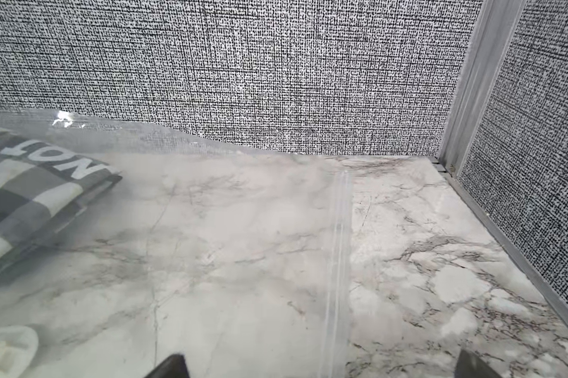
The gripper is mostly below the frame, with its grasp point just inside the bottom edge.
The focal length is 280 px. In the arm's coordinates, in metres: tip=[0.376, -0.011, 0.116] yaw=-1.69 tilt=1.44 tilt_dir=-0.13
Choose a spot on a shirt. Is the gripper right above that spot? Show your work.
Shirt: pixel (1, 201)
Going straight down, the gripper lands: below the image
Gap right in the image ≈ -0.287 m
Gap up in the image ≈ 0.159 m
Image right, in the arm's axes = (cos(yaw), sin(yaw)) = (cos(-1.69), sin(-1.69)) = (-0.119, -0.993)
Image up, in the arm's axes = (-sin(yaw), cos(yaw)) = (0.993, -0.119)
Move = gap right × image right + gap up × image up = -0.287 × (-0.119, -0.993) + 0.159 × (0.993, -0.119) = (0.192, 0.266) m
New position = tip + move = (0.376, -0.011) + (0.192, 0.266) = (0.568, 0.255) m
Length of the move = √(0.192² + 0.266²) = 0.328 m
Lined up (within 0.02 m)? 0.328 ≥ 0.02, so no
